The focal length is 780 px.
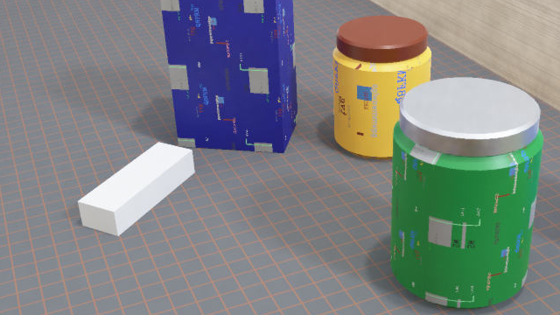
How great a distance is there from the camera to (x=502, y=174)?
43.9 cm

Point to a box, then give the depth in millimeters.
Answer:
(231,49), 640 millimeters

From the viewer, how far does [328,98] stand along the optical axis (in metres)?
0.772

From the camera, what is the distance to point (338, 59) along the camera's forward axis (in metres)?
0.639

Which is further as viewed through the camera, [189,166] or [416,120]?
[189,166]

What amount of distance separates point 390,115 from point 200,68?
163 millimetres

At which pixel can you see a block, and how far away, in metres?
(136,188), 0.598 metres

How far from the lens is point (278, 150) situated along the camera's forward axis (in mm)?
678

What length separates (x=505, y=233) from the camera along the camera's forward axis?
46.1cm

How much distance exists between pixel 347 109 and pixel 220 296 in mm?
208

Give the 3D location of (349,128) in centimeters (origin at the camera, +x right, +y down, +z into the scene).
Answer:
(5.8, -2.5, 65.3)

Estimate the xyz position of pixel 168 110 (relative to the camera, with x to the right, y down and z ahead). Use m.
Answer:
(-0.109, -0.046, 0.765)

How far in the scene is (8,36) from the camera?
97.6 cm

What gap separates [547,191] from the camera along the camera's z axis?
23.83 inches

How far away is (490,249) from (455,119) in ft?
0.268

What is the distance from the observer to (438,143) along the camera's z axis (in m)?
0.440

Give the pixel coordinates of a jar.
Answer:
(464, 191)

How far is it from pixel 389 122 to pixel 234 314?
0.222 metres
